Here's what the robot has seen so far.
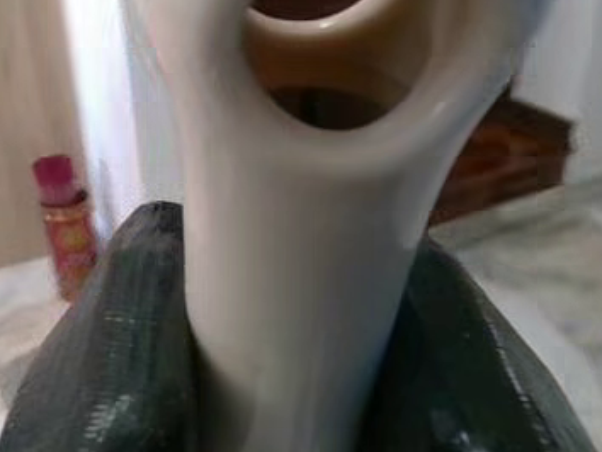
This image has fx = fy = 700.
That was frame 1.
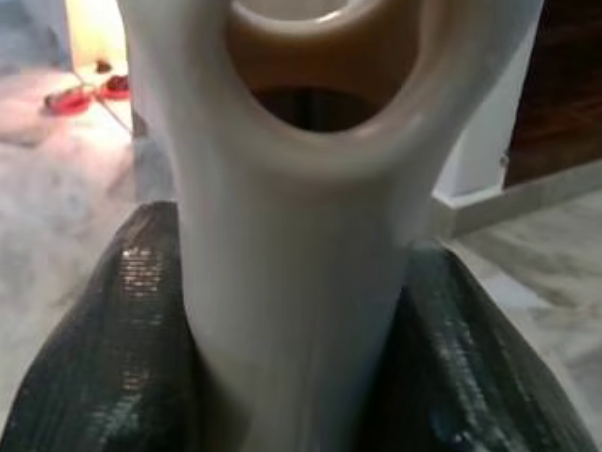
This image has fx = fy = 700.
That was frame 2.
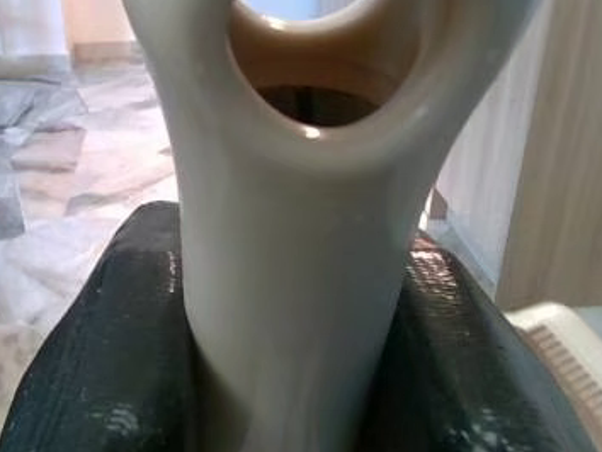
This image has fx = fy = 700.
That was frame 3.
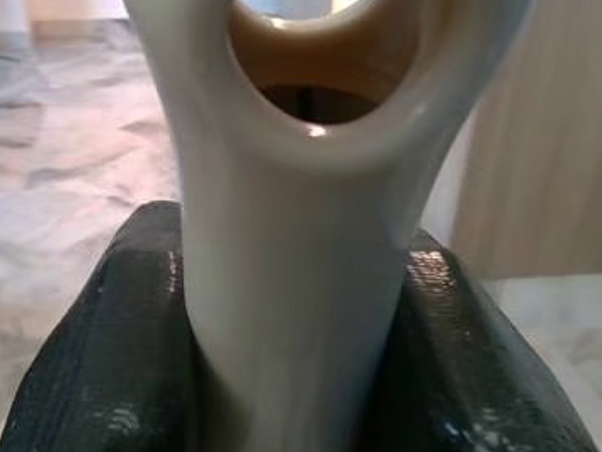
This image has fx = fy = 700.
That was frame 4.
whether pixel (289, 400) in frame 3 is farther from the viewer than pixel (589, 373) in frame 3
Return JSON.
{"estimate": false}
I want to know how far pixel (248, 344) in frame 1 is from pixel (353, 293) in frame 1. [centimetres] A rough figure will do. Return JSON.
{"estimate_cm": 1}
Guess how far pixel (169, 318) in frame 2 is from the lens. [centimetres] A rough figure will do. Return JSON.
{"estimate_cm": 7}
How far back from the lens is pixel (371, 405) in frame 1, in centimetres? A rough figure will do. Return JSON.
{"estimate_cm": 7}
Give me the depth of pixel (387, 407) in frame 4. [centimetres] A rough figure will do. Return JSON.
{"estimate_cm": 7}
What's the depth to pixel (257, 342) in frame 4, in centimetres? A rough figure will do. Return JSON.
{"estimate_cm": 6}
